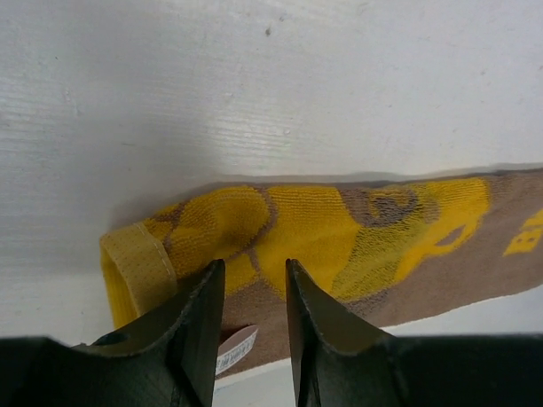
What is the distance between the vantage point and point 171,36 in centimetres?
11.2

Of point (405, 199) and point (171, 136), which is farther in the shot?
point (405, 199)

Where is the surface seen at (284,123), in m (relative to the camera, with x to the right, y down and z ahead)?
(0.005, -0.033, 0.142)

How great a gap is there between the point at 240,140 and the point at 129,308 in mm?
78

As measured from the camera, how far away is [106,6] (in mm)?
102

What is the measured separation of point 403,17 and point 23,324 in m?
0.200

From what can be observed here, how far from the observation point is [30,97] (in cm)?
10.5

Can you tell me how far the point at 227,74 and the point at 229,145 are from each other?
0.089ft

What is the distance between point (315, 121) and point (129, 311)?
0.107m

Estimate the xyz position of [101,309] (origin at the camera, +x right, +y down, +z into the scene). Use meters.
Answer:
(-0.076, 0.047, 0.153)

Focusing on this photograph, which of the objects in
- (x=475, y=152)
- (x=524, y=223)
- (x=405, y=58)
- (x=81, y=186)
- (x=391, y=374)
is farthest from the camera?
(x=524, y=223)

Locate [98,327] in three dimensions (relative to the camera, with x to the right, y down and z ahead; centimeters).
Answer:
(-8.0, 5.7, 15.8)

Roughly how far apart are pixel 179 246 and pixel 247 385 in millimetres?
141

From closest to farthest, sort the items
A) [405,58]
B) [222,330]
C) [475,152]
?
[405,58]
[222,330]
[475,152]

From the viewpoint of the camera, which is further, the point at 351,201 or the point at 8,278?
the point at 351,201

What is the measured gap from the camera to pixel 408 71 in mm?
152

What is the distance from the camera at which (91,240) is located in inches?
5.34

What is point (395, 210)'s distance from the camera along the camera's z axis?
17.6 centimetres

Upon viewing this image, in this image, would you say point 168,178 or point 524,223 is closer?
point 168,178

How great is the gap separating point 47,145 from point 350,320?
10.8cm

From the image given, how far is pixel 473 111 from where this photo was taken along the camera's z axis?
0.591 ft

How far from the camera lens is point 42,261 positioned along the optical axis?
13.2cm

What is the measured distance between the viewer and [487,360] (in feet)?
0.106
